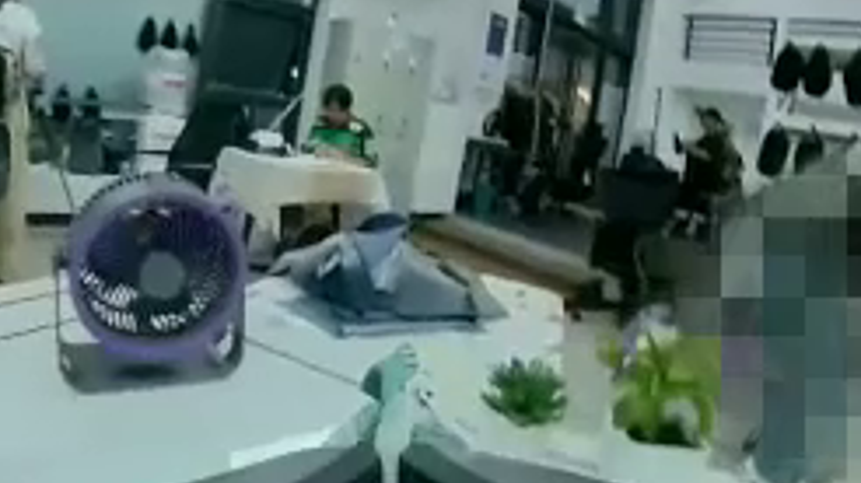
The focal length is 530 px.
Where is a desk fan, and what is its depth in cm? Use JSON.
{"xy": [152, 257], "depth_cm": 40.5}
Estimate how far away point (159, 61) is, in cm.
355.7
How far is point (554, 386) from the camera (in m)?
0.411
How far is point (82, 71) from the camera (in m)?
3.601
